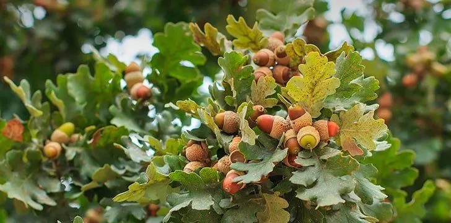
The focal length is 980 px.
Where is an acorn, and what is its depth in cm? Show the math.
Location: (272, 125)
Edge pixels: (257, 121), (288, 129)
Size in the image = sqrt((288 - 257)**2 + (129 - 121)**2) = 32 px
Actual size ~ 2.5 cm
Distance = focal length * actual size / size in the image = 980 * 2.5 / 32 = 76.6 cm
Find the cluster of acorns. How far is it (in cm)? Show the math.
Location: (267, 124)
Edge pixels: (184, 166), (336, 123)
Size in the image = sqrt((336 - 184)**2 + (166 - 123)**2) = 158 px
Actual size ~ 12.2 cm
Distance = focal length * actual size / size in the image = 980 * 12.2 / 158 = 75.7 cm
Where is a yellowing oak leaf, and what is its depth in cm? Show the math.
Location: (313, 83)
Edge pixels: (305, 109), (323, 56)
Size in the image = sqrt((323 - 305)**2 + (109 - 56)**2) = 56 px
Actual size ~ 4.3 cm
Distance = focal length * actual size / size in the image = 980 * 4.3 / 56 = 75.2 cm
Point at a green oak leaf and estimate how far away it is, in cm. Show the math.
Location: (324, 176)
Edge pixels: (292, 182), (358, 168)
Size in the image = sqrt((358 - 292)**2 + (182 - 168)**2) = 67 px
Actual size ~ 5.1 cm
Distance = focal length * actual size / size in the image = 980 * 5.1 / 67 = 74.6 cm
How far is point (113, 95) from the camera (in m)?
0.989
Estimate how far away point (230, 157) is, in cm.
76.1
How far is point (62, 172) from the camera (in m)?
0.971
